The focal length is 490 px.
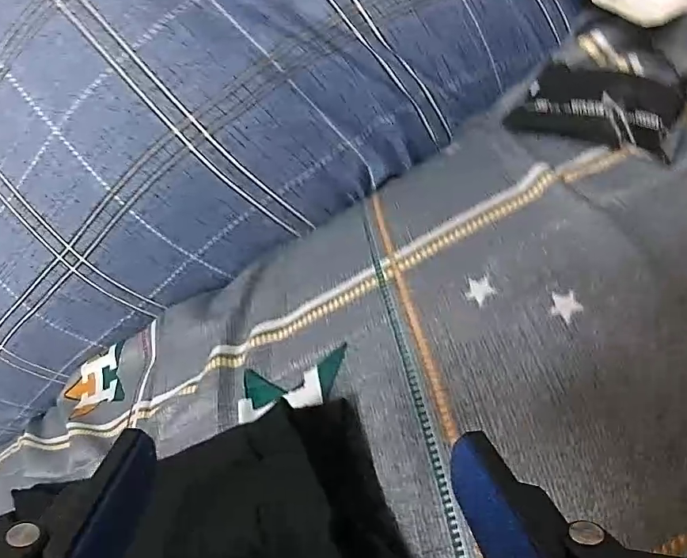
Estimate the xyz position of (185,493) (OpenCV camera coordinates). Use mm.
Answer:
(-88, 121, 246)

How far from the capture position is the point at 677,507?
0.466 ft

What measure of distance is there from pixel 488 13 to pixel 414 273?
20.5cm

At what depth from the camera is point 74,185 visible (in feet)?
1.099

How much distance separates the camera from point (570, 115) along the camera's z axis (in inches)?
10.48

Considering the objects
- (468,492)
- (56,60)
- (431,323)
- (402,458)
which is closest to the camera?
(468,492)

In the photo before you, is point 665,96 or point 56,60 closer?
point 665,96

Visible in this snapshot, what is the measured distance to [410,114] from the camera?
34.8 centimetres

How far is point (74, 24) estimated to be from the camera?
279 millimetres

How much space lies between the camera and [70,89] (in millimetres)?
300

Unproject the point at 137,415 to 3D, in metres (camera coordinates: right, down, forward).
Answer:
(-0.158, 0.104, 0.341)

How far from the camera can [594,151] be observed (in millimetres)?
255

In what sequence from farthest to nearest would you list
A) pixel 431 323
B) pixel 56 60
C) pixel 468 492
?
pixel 56 60, pixel 431 323, pixel 468 492

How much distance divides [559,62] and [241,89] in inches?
9.10

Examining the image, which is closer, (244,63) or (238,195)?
(244,63)

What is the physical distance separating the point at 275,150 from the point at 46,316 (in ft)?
0.867

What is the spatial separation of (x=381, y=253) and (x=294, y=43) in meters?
0.157

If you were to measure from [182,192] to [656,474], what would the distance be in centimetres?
34.3

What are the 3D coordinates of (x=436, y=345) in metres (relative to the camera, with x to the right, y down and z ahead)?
(0.047, 0.033, 0.242)

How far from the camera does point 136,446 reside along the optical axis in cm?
10.0

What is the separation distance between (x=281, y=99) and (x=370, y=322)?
16.8cm

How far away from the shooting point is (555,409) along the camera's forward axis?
193 mm

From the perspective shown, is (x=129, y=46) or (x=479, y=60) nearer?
(x=129, y=46)
